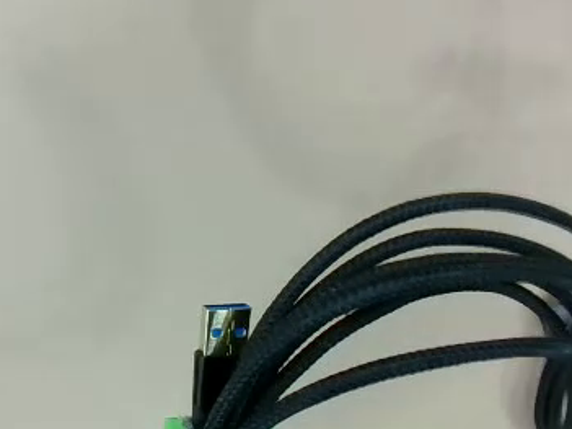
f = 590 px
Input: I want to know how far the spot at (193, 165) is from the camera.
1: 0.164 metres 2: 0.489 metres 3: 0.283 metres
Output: 3
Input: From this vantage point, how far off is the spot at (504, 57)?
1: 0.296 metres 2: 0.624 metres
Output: 1
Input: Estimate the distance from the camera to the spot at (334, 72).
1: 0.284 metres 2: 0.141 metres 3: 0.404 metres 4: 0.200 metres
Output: 1
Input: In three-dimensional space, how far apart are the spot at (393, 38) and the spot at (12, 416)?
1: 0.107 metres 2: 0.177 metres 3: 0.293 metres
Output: 3
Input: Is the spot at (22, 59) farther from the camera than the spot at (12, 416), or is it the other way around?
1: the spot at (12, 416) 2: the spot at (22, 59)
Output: 1
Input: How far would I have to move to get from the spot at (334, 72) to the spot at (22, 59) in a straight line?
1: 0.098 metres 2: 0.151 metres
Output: 2
